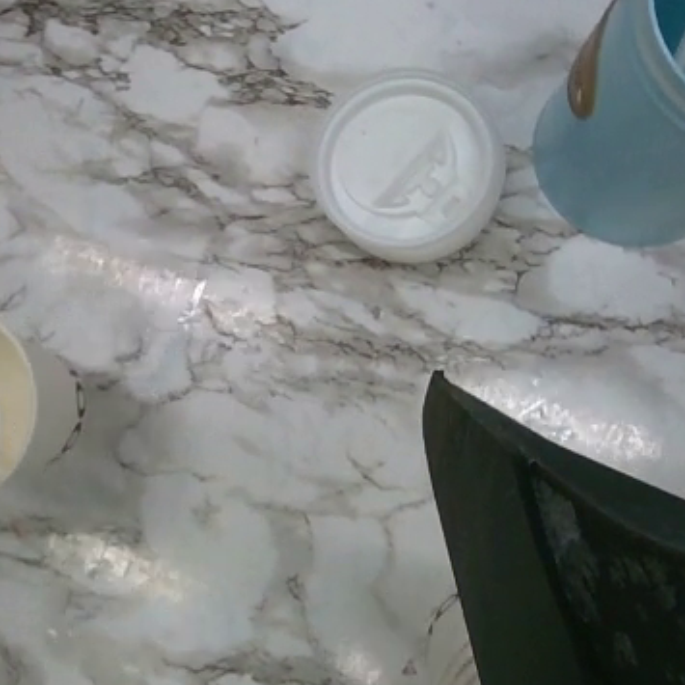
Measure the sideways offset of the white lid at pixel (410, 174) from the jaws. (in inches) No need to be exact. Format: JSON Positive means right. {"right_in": 4}
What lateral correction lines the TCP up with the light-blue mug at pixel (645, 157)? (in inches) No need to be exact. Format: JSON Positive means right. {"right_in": 7}
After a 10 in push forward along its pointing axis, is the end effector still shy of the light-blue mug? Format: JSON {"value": false}
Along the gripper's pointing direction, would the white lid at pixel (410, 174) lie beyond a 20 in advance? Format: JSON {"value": false}
